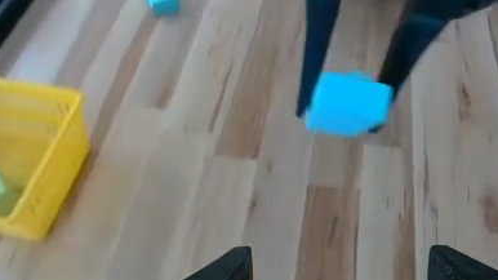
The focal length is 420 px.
**Question:** Camera distance of the cube at x=350, y=100? Roughly is fine.
**Answer:** 17 centimeters

**Question:** Could you tell me whether the cube at x=350, y=100 would fit into a gap 2 centimeters wide?
**Answer:** no

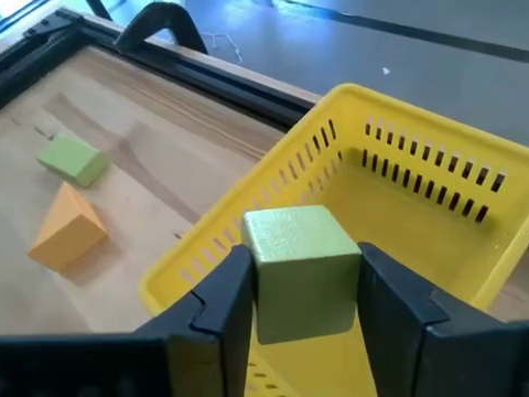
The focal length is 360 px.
**Question:** Camera distance of the green block at x=306, y=251? Roughly is fine.
**Answer:** 9 centimeters

**Question:** Could you tell me whether the green block at x=306, y=251 would fit into a gap 6.4 centimeters wide?
**Answer:** yes

